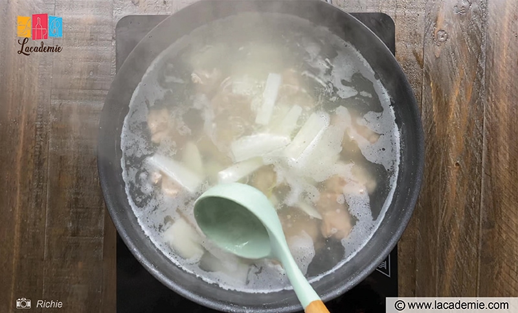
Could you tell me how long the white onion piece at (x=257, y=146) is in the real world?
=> Maybe 52 millimeters.
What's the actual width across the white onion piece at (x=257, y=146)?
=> That'd be about 20 millimeters.
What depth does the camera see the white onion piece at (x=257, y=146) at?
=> Somewhere near 477 millimeters.
